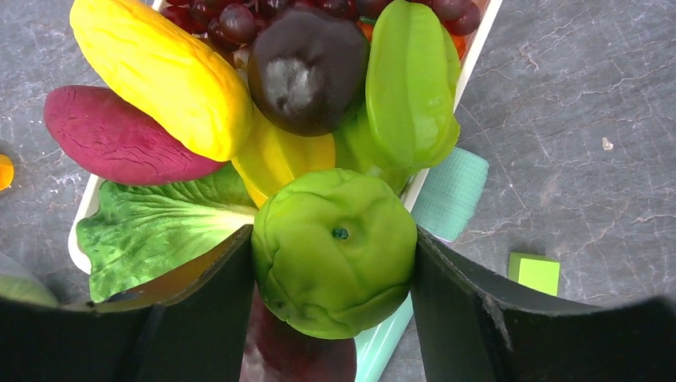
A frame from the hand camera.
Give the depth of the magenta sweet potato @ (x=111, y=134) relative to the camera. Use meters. 0.188 meters.
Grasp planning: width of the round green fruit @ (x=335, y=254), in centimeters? 5.8 centimeters.
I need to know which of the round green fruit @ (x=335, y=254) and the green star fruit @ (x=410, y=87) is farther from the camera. The green star fruit.
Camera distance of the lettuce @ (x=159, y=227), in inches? 8.1 inches.
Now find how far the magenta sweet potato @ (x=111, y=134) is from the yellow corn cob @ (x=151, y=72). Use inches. 2.1 inches.
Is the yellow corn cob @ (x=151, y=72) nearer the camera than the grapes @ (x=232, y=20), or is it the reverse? The yellow corn cob.
